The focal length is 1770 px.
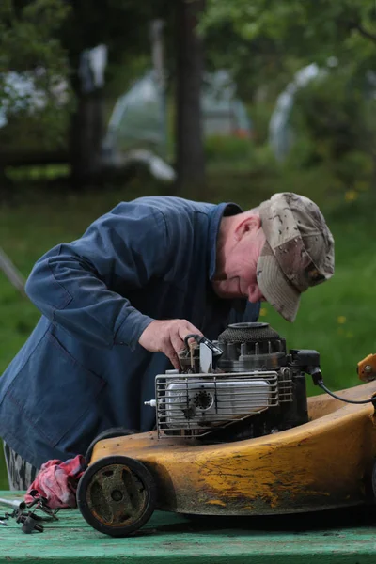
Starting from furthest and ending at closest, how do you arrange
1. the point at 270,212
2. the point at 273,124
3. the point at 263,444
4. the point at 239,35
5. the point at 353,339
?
the point at 273,124
the point at 239,35
the point at 353,339
the point at 270,212
the point at 263,444

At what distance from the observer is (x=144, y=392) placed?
587 centimetres

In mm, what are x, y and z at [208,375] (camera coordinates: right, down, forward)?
(54, 251, 4744)

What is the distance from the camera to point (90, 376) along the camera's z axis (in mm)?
5885

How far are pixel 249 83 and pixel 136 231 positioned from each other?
23.2 meters

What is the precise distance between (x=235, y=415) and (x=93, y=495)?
445 mm

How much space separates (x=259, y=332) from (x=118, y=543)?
747 mm

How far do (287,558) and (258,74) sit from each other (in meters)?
24.3

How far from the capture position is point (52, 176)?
32.1m

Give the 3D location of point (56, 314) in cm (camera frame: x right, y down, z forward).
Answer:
(-40, 10, 534)

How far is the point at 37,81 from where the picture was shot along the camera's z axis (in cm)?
853

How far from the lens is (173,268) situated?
5767mm

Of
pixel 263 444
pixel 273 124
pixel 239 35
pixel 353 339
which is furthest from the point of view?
pixel 273 124

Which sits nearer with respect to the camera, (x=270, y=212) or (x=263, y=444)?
(x=263, y=444)

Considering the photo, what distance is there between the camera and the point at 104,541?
4.68 m

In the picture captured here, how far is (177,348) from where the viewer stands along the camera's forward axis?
16.5 feet

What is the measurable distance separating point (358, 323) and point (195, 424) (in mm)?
8960

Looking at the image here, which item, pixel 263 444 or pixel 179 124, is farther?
pixel 179 124

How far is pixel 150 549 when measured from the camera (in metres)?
4.48

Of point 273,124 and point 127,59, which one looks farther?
point 273,124

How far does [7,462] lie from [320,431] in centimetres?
209

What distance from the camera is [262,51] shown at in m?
26.9

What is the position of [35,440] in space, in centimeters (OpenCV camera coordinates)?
(-52, 54, 598)
